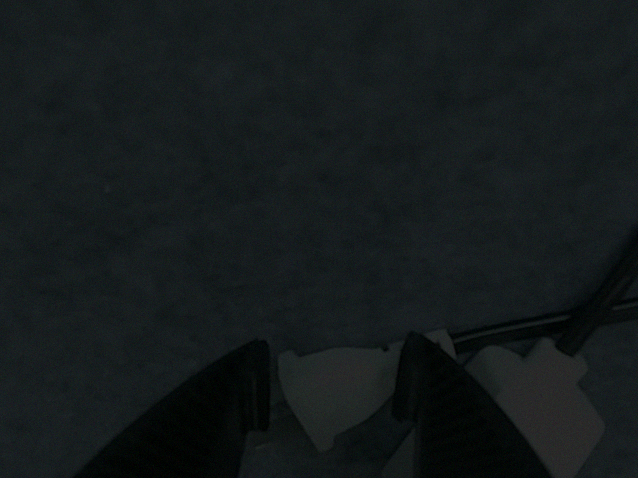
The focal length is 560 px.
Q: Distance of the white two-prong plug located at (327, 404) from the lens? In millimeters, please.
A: 147
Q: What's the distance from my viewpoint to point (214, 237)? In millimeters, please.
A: 139
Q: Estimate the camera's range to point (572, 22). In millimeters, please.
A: 117
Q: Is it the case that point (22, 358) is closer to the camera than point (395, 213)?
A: no
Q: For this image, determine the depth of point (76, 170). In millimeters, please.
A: 131
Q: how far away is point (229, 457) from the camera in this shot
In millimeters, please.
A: 105
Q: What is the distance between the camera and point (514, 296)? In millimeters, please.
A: 146
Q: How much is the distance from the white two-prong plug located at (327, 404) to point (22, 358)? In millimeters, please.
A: 87
